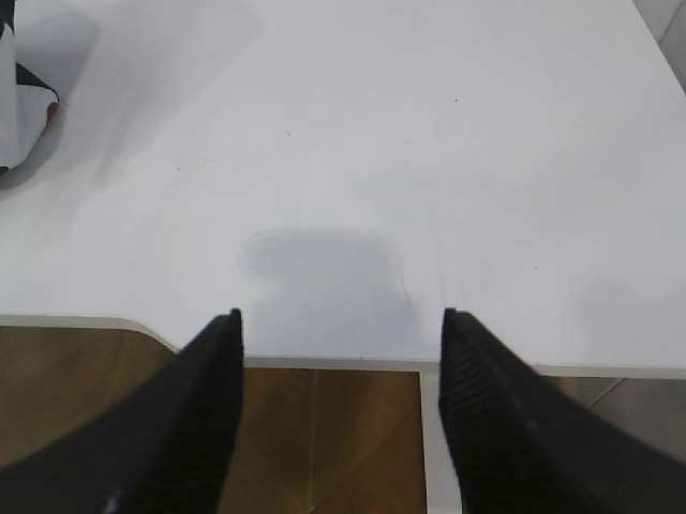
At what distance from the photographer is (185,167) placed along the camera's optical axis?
1.377 ft

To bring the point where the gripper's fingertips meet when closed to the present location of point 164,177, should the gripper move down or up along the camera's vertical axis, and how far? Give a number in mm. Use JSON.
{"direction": "up", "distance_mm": 73}

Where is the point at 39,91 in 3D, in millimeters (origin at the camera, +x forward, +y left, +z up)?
(446, 258, 123)

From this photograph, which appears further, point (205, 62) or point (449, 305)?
point (205, 62)

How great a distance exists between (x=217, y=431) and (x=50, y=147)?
16.05 inches

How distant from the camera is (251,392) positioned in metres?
1.184

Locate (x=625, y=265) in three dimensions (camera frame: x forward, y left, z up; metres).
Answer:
(0.377, -0.199, -0.020)

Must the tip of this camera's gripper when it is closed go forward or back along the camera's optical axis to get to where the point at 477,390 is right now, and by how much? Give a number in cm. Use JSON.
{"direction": "back", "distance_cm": 2.6}

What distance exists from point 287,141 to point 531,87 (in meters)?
0.232

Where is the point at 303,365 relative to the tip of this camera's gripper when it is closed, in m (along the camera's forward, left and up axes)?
(0.214, 0.025, -0.056)

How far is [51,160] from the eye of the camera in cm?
42.0

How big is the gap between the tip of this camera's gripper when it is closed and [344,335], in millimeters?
222

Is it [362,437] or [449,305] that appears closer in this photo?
[449,305]

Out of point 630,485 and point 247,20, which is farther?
point 247,20

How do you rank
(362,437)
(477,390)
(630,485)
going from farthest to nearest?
(362,437), (477,390), (630,485)

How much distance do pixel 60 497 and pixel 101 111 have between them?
0.455m

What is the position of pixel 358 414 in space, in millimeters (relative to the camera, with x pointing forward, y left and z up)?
(1168, -29, -393)

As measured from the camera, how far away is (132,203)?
1.303ft

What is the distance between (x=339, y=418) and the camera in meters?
1.163

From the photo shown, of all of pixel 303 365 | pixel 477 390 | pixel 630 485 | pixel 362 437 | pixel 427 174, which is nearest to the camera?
pixel 630 485

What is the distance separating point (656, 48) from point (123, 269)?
0.533 meters

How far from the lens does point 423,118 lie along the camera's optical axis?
1.511ft

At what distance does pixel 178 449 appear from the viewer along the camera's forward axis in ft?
0.253

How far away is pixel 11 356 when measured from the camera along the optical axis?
1205 millimetres

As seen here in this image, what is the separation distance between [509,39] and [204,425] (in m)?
0.531

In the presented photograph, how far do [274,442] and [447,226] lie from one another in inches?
34.99

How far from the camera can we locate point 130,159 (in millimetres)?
424
